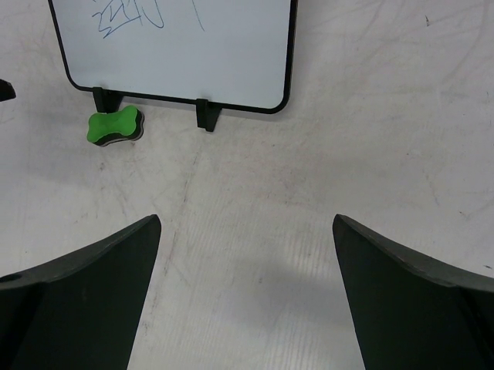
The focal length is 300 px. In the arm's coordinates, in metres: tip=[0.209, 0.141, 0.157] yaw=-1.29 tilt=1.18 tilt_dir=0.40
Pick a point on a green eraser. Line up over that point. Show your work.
Green eraser: pixel (119, 126)
Where the gripper would land: (291, 249)
Offset right in the picture ≈ -0.198 m
Offset up in the picture ≈ 0.149 m
Picture right, in the arm's axes = (cos(yaw), sin(yaw)) = (cos(-1.29), sin(-1.29)) = (0.277, -0.961)
Picture up, in the arm's axes = (-sin(yaw), cos(yaw)) = (0.961, 0.277)
Move = offset right × picture right + offset up × picture up = -0.198 × (0.277, -0.961) + 0.149 × (0.961, 0.277) = (0.088, 0.232) m
Target = tip + move = (0.209, 0.141) + (0.088, 0.232) = (0.297, 0.373) m
Length of the move = √(0.088² + 0.232²) = 0.248 m
Already lined up (within 0.02 m)? 0.248 ≥ 0.02, so no
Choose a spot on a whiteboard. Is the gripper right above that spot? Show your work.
Whiteboard: pixel (221, 52)
Where the gripper would land: (291, 249)
Offset right in the picture ≈ -0.050 m
Offset up in the picture ≈ 0.187 m
Picture right, in the arm's axes = (cos(yaw), sin(yaw)) = (cos(-1.29), sin(-1.29)) = (0.277, -0.961)
Picture up, in the arm's axes = (-sin(yaw), cos(yaw)) = (0.961, 0.277)
Move = offset right × picture right + offset up × picture up = -0.050 × (0.277, -0.961) + 0.187 × (0.961, 0.277) = (0.166, 0.100) m
Target = tip + move = (0.209, 0.141) + (0.166, 0.100) = (0.375, 0.241) m
Length of the move = √(0.166² + 0.100²) = 0.194 m
Lined up (within 0.02 m)? 0.194 ≥ 0.02, so no
